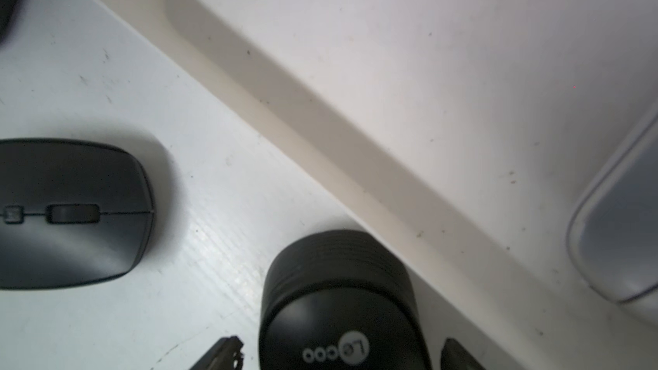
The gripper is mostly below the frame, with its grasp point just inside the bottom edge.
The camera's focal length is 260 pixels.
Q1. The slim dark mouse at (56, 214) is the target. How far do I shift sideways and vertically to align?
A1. Left by 10.3 cm and up by 4.1 cm.

